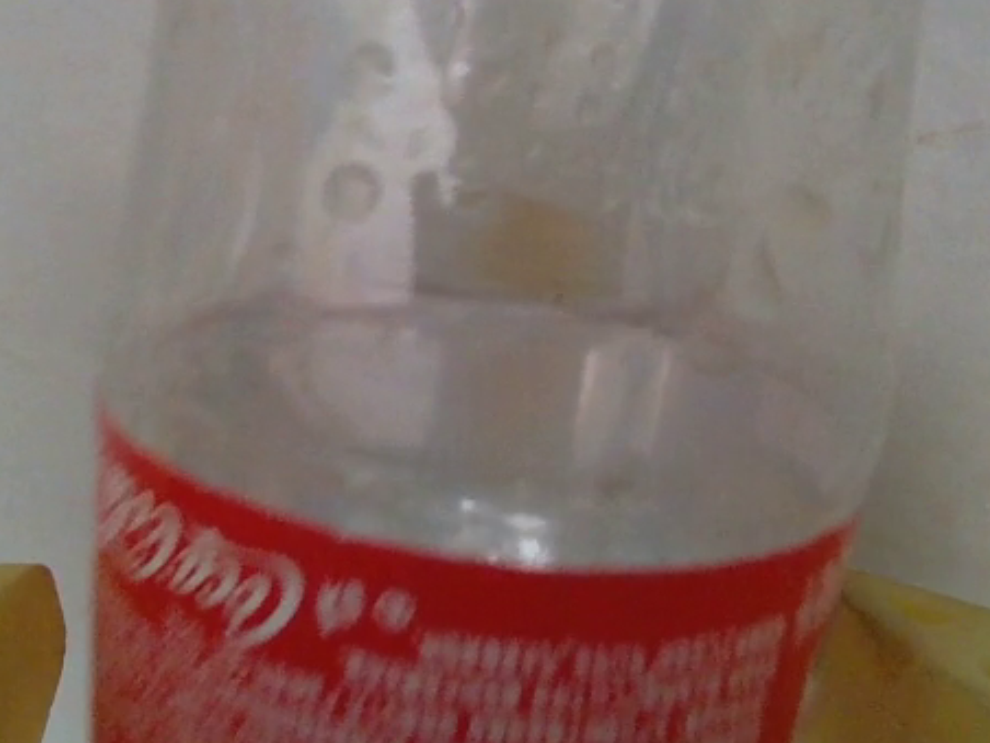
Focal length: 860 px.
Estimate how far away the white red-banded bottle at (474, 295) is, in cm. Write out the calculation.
Physical size ≈ 9.4 cm
Edge pixels: (127, 254), (886, 344)
Size in pixels = √((886 - 127)² + (344 - 254)²) = 764 px
Distance from the camera = focal length · physical size / size in pixels = 860 · 9.4 / 764 = 10.6 cm
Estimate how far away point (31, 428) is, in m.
0.13
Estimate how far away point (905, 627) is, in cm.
7.5
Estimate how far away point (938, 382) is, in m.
0.10
